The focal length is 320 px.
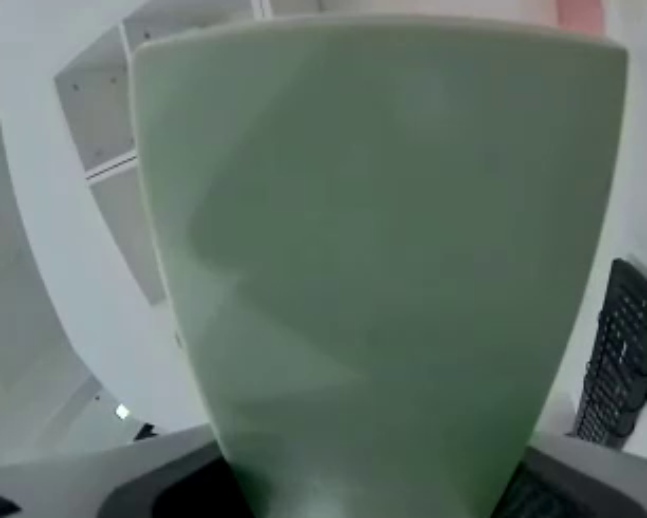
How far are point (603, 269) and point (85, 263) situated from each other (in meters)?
1.936

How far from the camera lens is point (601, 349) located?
384 millimetres

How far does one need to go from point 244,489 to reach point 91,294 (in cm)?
194.5

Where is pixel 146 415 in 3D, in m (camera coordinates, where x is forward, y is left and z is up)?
(2.276, 1.431, -1.207)

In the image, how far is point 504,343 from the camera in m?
0.038

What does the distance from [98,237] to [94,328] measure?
0.844 metres

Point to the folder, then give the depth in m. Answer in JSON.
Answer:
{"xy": [373, 309], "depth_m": 0.039}

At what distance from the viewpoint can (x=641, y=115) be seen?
0.266 m

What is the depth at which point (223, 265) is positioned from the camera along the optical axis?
40mm

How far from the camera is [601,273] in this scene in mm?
435

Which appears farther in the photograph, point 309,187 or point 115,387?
point 115,387

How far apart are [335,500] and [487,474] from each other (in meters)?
0.032

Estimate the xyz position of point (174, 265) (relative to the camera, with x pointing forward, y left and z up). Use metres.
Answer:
(0.041, 0.020, -0.001)

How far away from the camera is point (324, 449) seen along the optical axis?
5.1cm

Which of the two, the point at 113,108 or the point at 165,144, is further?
the point at 113,108

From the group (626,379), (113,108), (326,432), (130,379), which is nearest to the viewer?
(326,432)

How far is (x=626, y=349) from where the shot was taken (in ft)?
1.015

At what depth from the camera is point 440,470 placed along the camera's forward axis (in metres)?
0.050
